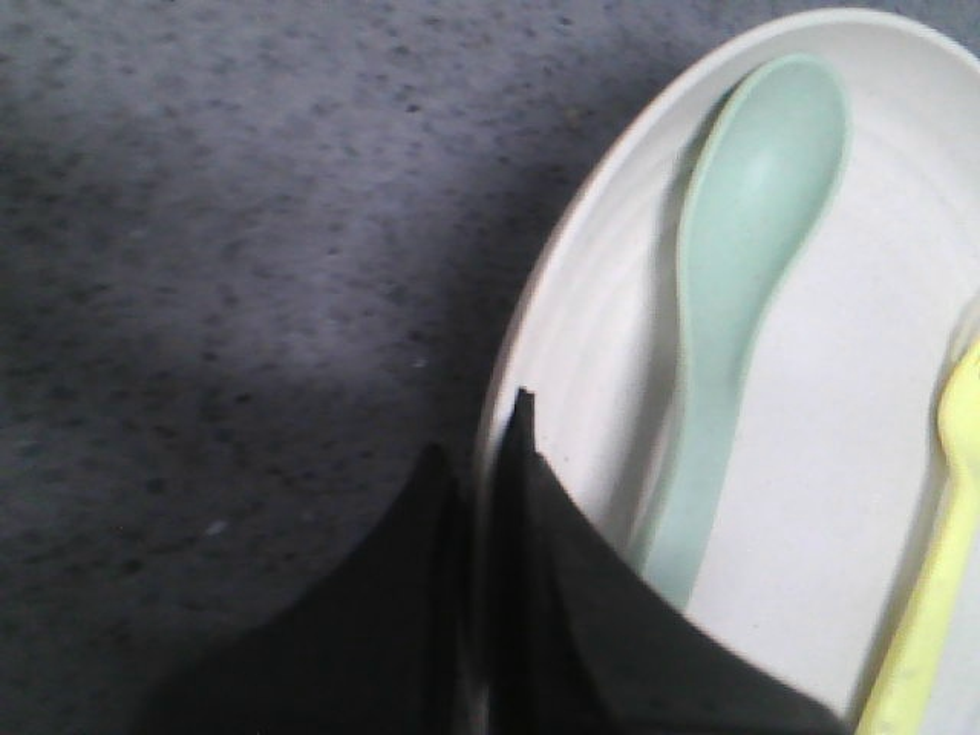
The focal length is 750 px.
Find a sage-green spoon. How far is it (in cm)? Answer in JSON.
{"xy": [767, 172], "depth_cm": 17.8}
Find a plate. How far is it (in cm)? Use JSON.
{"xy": [835, 470], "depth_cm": 19.6}
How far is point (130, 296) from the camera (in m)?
0.13
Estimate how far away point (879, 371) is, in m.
0.20
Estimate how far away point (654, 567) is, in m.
0.16
